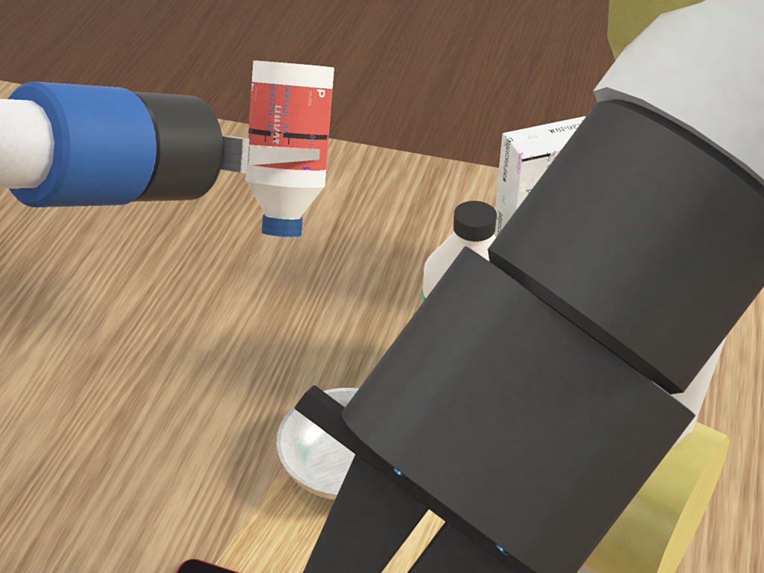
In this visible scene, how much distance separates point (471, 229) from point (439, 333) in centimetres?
50.2

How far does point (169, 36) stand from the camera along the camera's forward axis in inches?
124.14

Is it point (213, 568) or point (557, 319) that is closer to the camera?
point (557, 319)

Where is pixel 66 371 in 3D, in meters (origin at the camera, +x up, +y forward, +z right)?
(-0.069, 0.942, -0.255)

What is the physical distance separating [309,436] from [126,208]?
34.4cm

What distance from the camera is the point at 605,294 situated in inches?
11.66

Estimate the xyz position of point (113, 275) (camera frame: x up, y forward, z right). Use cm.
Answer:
(1.0, 103.0, -23.7)

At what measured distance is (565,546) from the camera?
0.31 meters

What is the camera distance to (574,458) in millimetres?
306

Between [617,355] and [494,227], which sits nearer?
[617,355]

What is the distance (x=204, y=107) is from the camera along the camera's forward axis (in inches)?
30.21

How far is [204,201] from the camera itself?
3.647 ft

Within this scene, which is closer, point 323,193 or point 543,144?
point 543,144

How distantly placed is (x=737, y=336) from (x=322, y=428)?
73.1 cm

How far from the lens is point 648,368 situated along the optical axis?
30.2 cm

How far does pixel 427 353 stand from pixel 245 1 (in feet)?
10.27

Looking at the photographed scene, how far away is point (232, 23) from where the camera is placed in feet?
10.53
